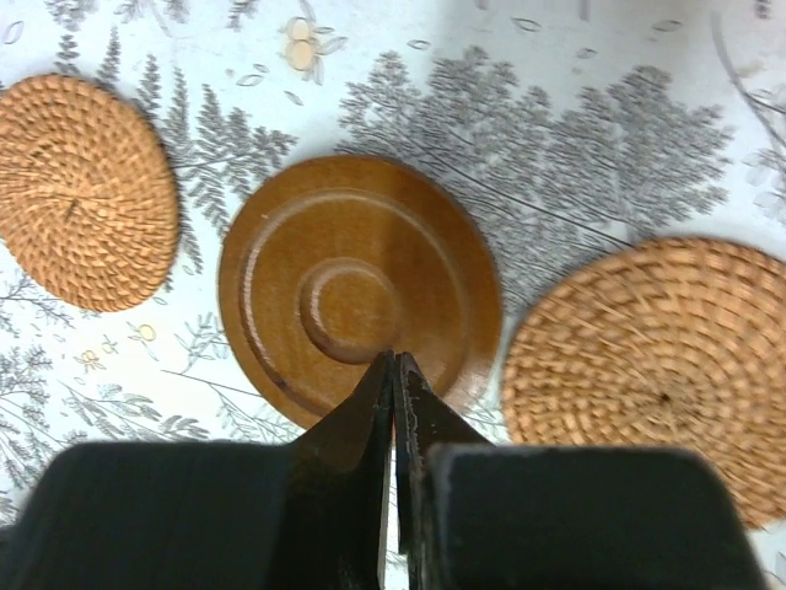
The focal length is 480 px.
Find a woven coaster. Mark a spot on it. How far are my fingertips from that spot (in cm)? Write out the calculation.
Where the fingertips would meet: at (395, 360), depth: about 14.9 cm
Woven coaster: at (89, 196), depth: about 19.7 cm
Forward = object depth - fingertip depth = 19.7 - 14.9 = 4.8 cm
Right of the fingertips: about -12.7 cm
Down from the fingertips: about -6.2 cm
Total distance = sqrt(forward^2 + right^2 + down^2) = sqrt(4.8^2 + (-12.7)^2 + (-6.2)^2) = 14.9 cm
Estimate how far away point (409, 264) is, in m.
0.163
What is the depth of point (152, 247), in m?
0.195
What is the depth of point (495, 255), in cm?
16.3
